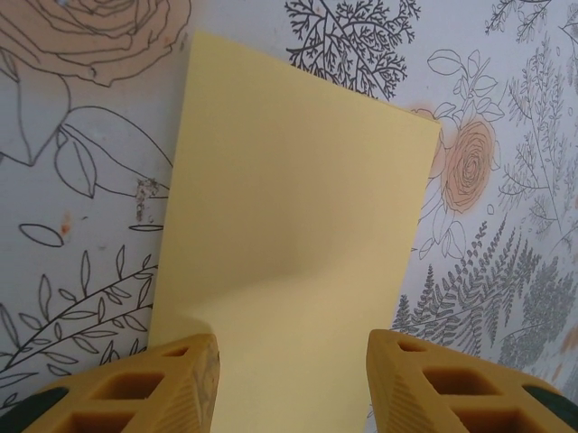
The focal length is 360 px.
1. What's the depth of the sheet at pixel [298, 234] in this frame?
About 10.1 cm.
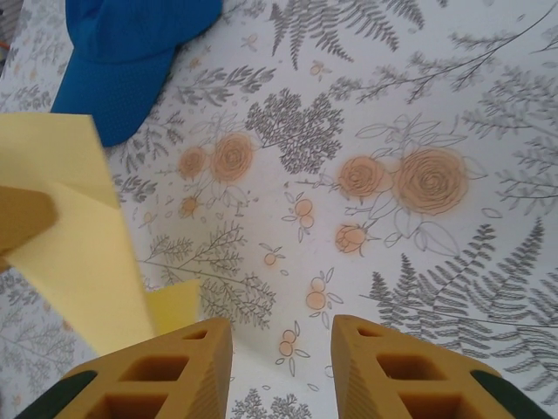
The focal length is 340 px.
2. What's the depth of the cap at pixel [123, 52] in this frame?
About 31.0 cm.
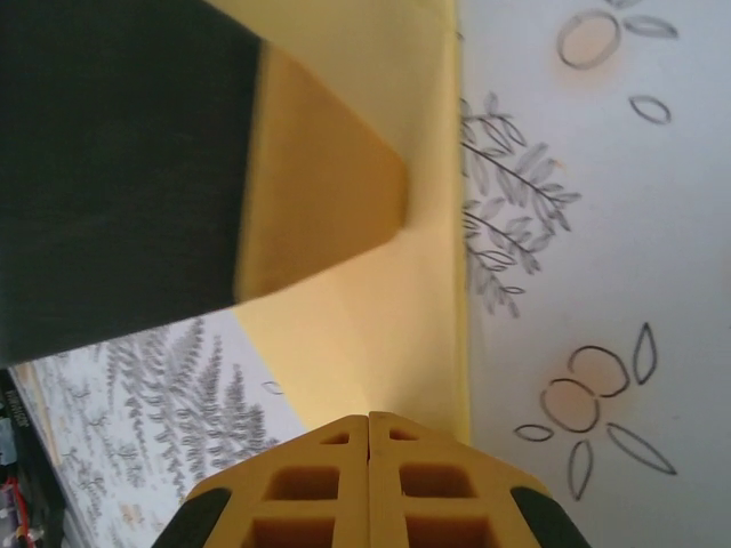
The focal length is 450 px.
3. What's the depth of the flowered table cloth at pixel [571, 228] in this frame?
About 7.3 cm.
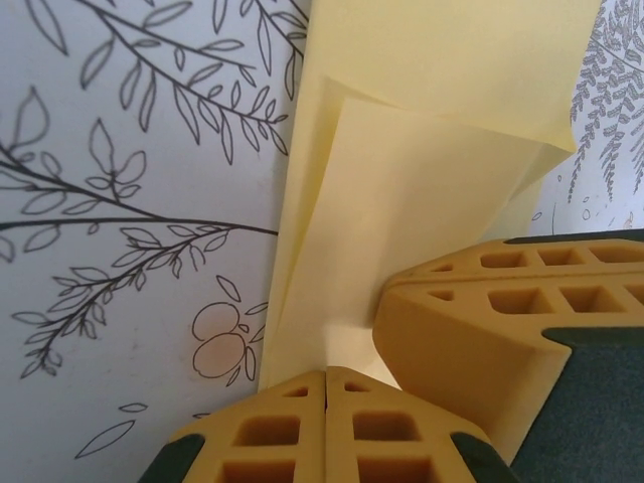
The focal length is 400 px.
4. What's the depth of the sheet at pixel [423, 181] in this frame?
About 8.7 cm.
